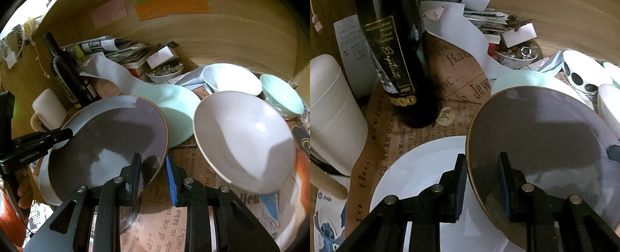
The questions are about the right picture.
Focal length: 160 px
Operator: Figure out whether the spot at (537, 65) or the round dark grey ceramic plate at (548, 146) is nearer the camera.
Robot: the round dark grey ceramic plate at (548, 146)
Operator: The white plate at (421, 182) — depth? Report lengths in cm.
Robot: 17.0 cm
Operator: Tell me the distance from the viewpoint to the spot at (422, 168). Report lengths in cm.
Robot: 17.8 cm
